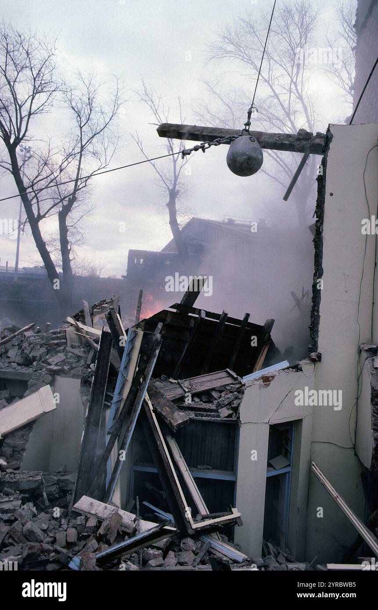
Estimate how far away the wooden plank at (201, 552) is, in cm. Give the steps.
Opposite edges: (210, 541), (193, 566)
Real size ~ 40.9 cm
Size in pixels = sqrt((210 - 193)**2 + (566 - 541)**2) = 30 px
Focal length ~ 380 px
Depth = focal length * real size / size in pixels = 380 * 40.9 / 30 = 518.1 cm
